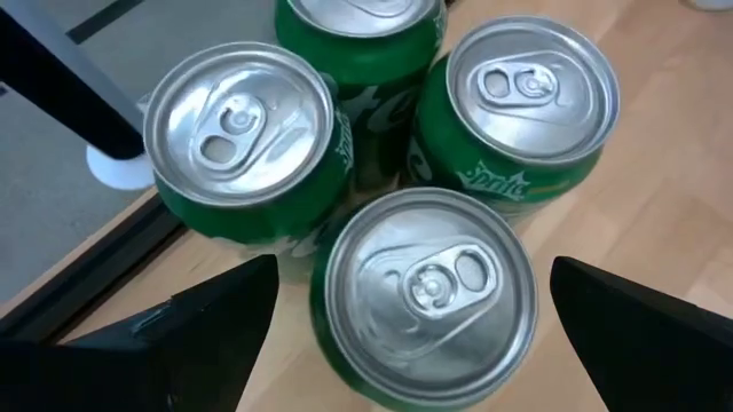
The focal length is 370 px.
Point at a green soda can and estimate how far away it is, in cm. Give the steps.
Location: (424, 284)
Endpoints: (310, 299), (536, 299)
Span in pixels = 536 − 310 = 226 px
Real span ≈ 5.8 cm
Distance = focal length × real span ÷ span in pixels = 370 × 5.8 ÷ 226 = 9.5 cm
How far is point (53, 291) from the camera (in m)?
0.199
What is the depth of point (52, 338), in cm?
20.0
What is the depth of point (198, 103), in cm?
10.7
